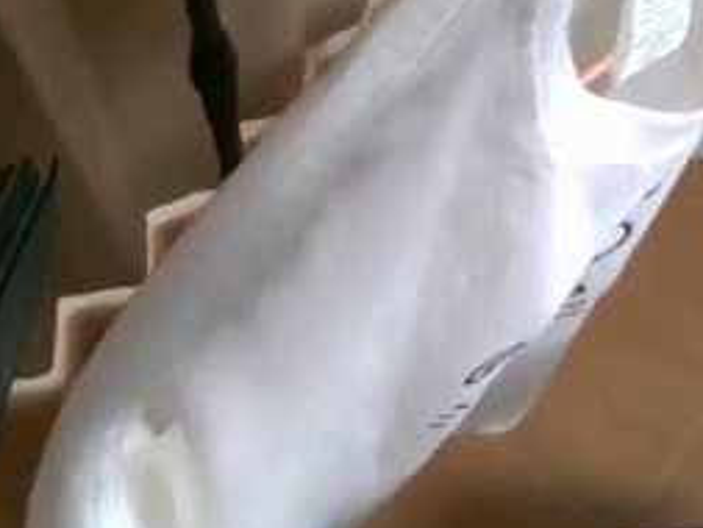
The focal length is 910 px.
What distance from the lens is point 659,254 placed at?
4.678 ft

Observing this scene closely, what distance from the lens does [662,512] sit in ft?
4.205

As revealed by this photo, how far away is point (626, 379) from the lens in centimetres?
135.7

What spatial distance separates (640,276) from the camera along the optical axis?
55.54 inches

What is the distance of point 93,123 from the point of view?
1042 millimetres

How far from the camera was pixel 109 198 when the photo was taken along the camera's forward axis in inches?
46.12
